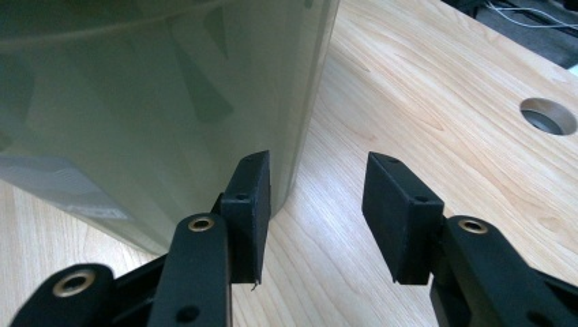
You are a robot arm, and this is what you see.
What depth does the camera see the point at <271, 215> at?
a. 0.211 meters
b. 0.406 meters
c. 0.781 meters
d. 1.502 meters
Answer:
a
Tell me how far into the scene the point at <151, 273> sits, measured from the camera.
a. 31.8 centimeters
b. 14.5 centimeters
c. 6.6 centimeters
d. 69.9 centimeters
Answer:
c
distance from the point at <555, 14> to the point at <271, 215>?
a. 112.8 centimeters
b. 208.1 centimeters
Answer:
b
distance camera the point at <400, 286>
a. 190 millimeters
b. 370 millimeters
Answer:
a
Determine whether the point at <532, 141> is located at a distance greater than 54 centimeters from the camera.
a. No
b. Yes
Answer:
a
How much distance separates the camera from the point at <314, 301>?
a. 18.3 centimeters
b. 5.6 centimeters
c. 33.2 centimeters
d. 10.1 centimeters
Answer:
a
